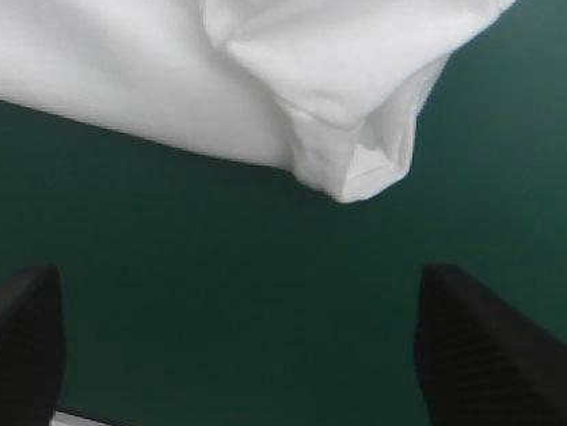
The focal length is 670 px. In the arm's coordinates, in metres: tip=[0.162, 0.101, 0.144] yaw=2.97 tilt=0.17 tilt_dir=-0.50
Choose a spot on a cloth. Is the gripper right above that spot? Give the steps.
Cloth: pixel (246, 2)
Spot straight below the gripper: (272, 176)
Gap right in the picture ≈ -0.004 m
Gap up in the picture ≈ 0.052 m
Picture right, in the arm's axes = (cos(yaw), sin(yaw)) = (cos(2.97), sin(2.97)) = (-0.985, 0.171)
Picture up, in the arm's axes = (-sin(yaw), cos(yaw)) = (-0.171, -0.985)
Move = gap right × picture right + gap up × picture up = -0.004 × (-0.985, 0.171) + 0.052 × (-0.171, -0.985) = (-0.005, -0.052) m
Target = tip + move = (0.162, 0.101) + (-0.005, -0.052) = (0.157, 0.049) m
Distance to move = √((-0.005)² + (-0.052)²) = 0.052 m
Lined up (within 0.02 m)? 0.052 ≥ 0.02, so no
